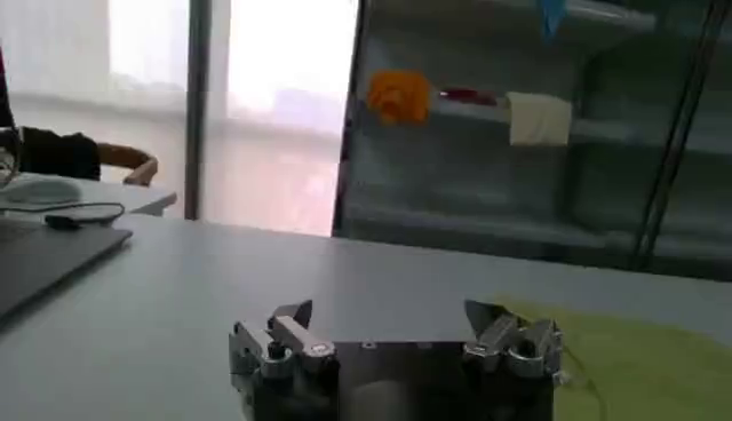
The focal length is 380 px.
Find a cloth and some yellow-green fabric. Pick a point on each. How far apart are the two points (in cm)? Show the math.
Cloth: pixel (540, 111), depth ≈ 115.7 cm
Yellow-green fabric: pixel (654, 373), depth ≈ 36.7 cm
Offset in the image plane ≈ 53.7 cm
Depth offset = 115.7 − 36.7 = 79.0 cm
Total distance = √(offset in the image plane² + depth offset²) = √(53.7² + 79.0²) = 95.5 cm
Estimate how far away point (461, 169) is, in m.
1.550
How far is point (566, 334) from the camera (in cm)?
42.1
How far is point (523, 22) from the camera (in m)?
1.292
